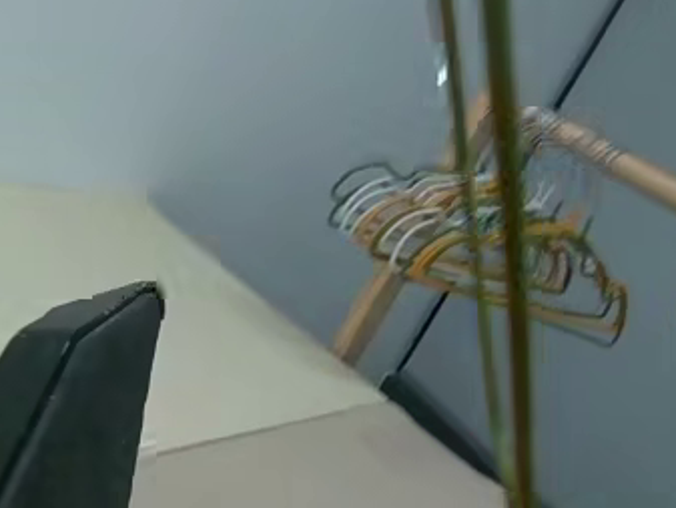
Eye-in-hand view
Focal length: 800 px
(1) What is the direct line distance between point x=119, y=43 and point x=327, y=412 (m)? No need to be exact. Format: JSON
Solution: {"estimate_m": 0.39}
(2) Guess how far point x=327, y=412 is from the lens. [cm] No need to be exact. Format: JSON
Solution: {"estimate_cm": 68}
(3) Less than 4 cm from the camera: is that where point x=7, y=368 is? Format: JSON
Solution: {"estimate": false}
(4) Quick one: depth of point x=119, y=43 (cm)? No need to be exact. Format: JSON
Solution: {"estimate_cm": 74}
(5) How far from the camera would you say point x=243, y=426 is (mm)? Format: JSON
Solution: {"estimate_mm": 577}
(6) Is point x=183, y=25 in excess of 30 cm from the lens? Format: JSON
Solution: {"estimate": true}
